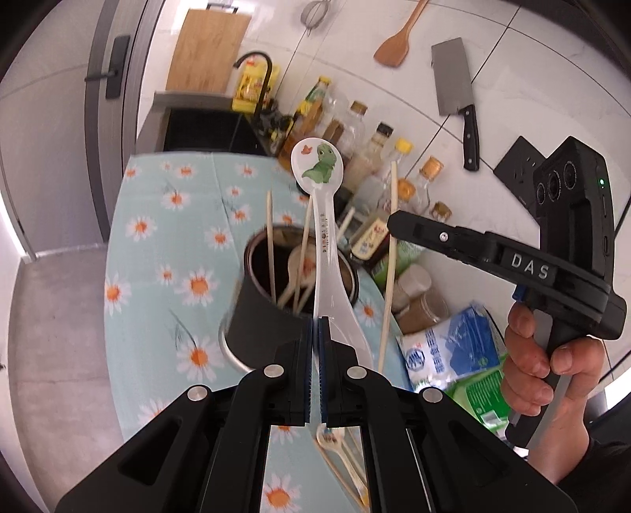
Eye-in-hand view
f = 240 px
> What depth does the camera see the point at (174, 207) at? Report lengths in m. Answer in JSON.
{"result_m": 0.393}
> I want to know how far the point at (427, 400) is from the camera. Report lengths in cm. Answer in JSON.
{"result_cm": 6.1}
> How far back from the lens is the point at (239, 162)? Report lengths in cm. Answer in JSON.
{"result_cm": 57.2}
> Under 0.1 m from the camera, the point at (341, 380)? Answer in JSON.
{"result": true}
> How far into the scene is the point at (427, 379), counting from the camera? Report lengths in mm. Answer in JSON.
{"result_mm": 349}
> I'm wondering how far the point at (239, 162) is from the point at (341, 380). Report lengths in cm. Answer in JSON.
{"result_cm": 61.7}
